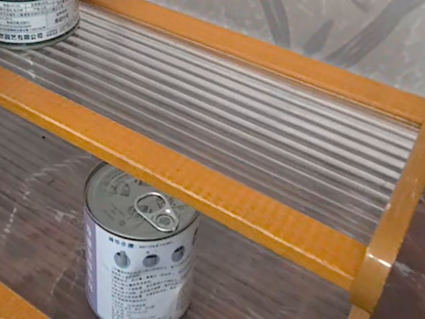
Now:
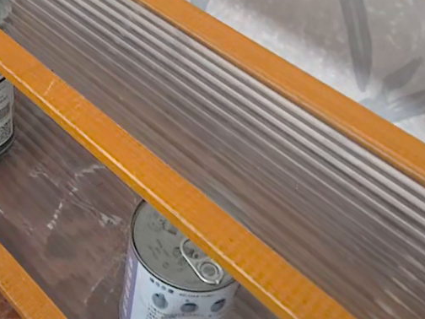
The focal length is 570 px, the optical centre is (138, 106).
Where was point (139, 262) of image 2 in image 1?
[97, 226]
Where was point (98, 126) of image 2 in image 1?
[38, 98]
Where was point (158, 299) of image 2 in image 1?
[120, 258]
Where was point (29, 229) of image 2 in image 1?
out of view
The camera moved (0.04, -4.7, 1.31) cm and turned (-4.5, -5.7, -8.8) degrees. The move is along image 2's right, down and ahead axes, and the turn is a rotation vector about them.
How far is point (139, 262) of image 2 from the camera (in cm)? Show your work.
Match in image 1: (97, 226)
Lens distortion: small, but non-square pixels can throw off triangulation
Estimated depth ~ 33.0 cm
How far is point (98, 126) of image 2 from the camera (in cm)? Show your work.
Match in image 1: (38, 98)
Lens distortion: small
With the camera's turn undone = (38, 98) rotated by (4.5, 5.7, 8.8) degrees = (101, 43)
Parallax in y = 43 - 126 = -83 px
Pixels from centre = 43 - 106 = -63 px
Depth = (focal length * move down - pixels from centre * move ahead) / parallax = (570 * (-4.7) - (-63) * 1.31) / (-83) = (-2679 - (-82.53)) / (-83) = -2596.47 / (-83) = 31.3 cm
